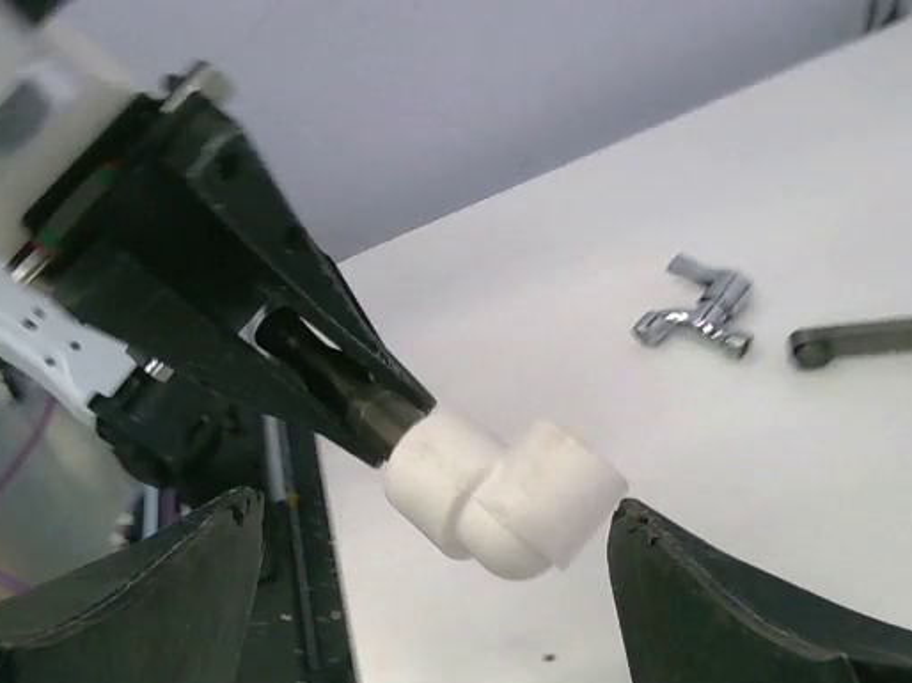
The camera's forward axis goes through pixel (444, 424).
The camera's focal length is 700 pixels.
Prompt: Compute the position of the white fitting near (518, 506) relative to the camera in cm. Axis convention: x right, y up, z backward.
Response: (2.0, -2.2, -18.5)

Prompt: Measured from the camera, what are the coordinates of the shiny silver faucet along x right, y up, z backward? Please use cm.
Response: (20.7, 9.2, -51.5)

